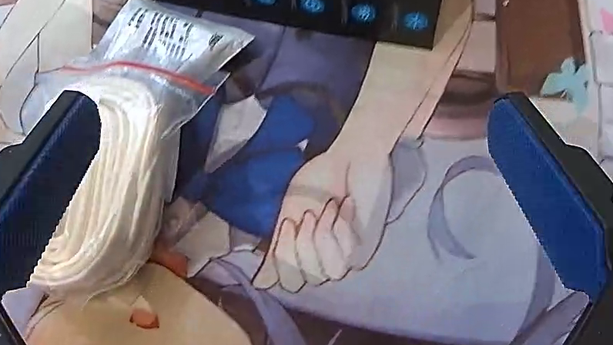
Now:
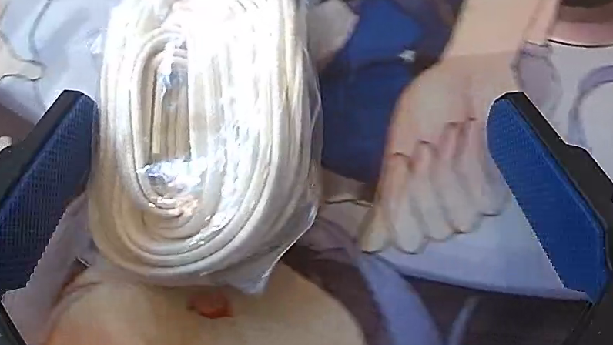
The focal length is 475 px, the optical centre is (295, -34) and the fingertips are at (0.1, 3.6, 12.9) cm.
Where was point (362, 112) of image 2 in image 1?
[264, 185]
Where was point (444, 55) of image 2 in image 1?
[333, 145]
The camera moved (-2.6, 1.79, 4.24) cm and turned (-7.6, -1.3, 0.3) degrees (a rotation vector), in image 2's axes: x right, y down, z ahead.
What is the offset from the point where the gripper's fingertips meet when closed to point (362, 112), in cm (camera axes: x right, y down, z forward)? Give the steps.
Same point in image 1: (264, 185)
Lens distortion: significant, but it mostly cancels in the depth
Corrected for the turn = (264, 185) rotated by (7.6, 1.3, -0.3) degrees = (277, 113)
Disparity in x = 277 - 362 = -85 px
Pixels from centre = 277 - 295 = -18 px
Depth = (focal length × move right - pixels from centre × move ahead) / disparity = (475 × (-2.6) - (-18) × 4.24) / (-85) = (-1235 - (-76.32)) / (-85) = -1158.68 / (-85) = 13.6 cm
Right of the camera = (x - centre x) × depth / focal length = (362 - 295) × 13.6 / 475 = 1.9 cm
Down from the camera = (y - centre y) × depth / focal length = (112 - (-34)) × 13.6 / 475 = 4.2 cm
From the fingertips = (right, down, depth) - fingertips = (1.9, 4.2, 13.6) - (0.1, 3.6, 12.9) = (1.8, 0.6, 0.7) cm
Would closing now pinch that exact spot? yes
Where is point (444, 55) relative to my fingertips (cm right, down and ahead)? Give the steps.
Same point in image 1: (333, 145)
Lens distortion: small
Corrected for the turn = (333, 145) rotated by (7.6, 1.3, -0.3) degrees = (343, 76)
Disparity in x = 343 - 444 = -101 px
Pixels from centre = 343 - 295 = 48 px
Depth = (focal length × move right - pixels from centre × move ahead) / disparity = (475 × (-2.6) - 48 × 4.24) / (-101) = (-1235 - 203.52) / (-101) = -1438.52 / (-101) = 14.2 cm
Right of the camera ≈ 4.7 cm
Down from the camera ≈ 2.8 cm
From the fingertips = (right, down, depth) - fingertips = (4.7, 2.8, 14.2) - (0.1, 3.6, 12.9) = (4.6, -0.8, 1.3) cm
Would closing now pinch that exact spot? no
